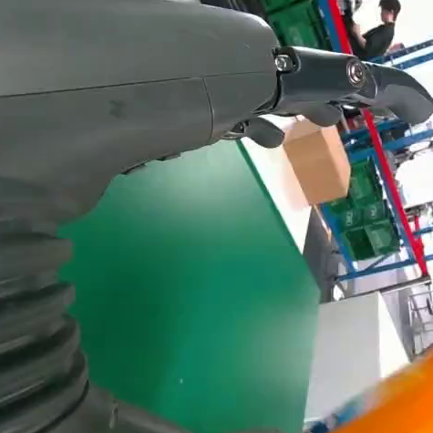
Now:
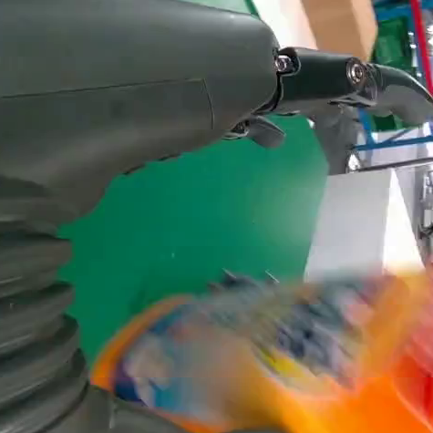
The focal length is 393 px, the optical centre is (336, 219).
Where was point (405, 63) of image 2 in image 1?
[377, 196]
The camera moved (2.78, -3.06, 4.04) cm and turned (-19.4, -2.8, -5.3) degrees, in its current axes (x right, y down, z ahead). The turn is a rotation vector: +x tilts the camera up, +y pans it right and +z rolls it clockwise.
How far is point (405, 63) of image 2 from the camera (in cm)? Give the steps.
Match in image 1: (377, 196)
Lens distortion: small
With the camera's turn undone = (377, 196) rotated by (19.4, 2.8, 5.3) degrees = (410, 59)
Parallax in x = 410 − 405 = 5 px, too small to triangulate
Estimated depth ≈ 294.1 cm
